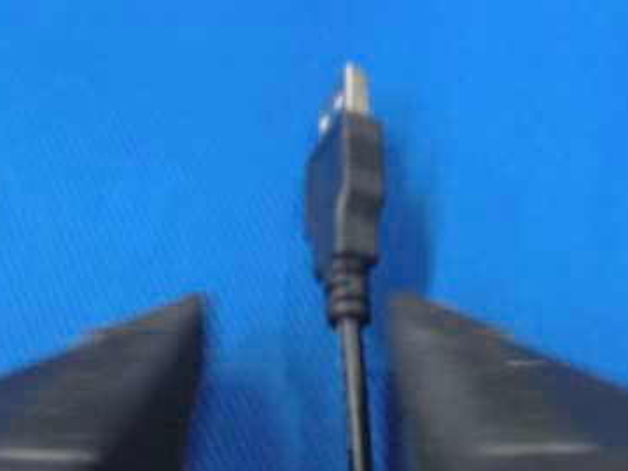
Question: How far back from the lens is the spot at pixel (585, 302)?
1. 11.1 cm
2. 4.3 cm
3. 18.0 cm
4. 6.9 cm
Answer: 3

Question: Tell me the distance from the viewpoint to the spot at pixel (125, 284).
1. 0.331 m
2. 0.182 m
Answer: 2

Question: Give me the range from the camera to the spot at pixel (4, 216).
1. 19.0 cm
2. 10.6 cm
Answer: 1

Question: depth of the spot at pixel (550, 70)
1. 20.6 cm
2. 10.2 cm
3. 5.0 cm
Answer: 1

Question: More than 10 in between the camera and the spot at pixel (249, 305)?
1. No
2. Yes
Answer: 1

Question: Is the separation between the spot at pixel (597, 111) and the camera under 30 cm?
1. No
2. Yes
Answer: 2

